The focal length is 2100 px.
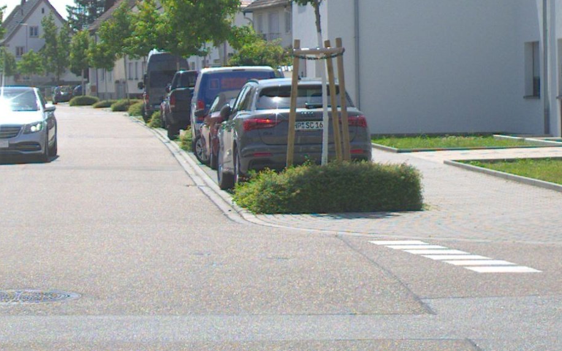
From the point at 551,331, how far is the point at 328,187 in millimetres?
11667

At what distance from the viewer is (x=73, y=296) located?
46.4ft

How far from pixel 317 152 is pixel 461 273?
462 inches

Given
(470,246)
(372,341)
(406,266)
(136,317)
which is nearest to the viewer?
(372,341)

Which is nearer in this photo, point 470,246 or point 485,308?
point 485,308

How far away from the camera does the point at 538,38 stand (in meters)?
54.9

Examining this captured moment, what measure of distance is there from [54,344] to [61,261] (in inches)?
205

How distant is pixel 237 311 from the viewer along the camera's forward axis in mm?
13515

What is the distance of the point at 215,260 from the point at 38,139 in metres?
24.8

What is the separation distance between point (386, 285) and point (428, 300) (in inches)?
31.8

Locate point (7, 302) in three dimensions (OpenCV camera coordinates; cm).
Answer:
(-182, 84, 1390)

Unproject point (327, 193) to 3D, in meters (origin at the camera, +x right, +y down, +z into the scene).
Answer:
(0.53, 0.20, 24.07)

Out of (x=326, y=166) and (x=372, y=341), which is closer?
(x=372, y=341)

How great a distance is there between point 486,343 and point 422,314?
1.60 meters

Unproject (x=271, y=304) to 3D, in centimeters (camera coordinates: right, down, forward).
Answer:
(-7, 84, 1380)

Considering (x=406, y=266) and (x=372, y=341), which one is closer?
(x=372, y=341)

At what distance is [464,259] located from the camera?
1708 centimetres

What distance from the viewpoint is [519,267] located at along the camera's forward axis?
1625 cm

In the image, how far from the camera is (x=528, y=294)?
14.3 m

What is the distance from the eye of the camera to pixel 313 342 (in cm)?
1189

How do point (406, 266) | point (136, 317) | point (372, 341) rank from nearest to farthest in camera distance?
point (372, 341), point (136, 317), point (406, 266)

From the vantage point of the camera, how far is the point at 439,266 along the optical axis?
1626cm

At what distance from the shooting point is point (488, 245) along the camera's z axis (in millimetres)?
18752
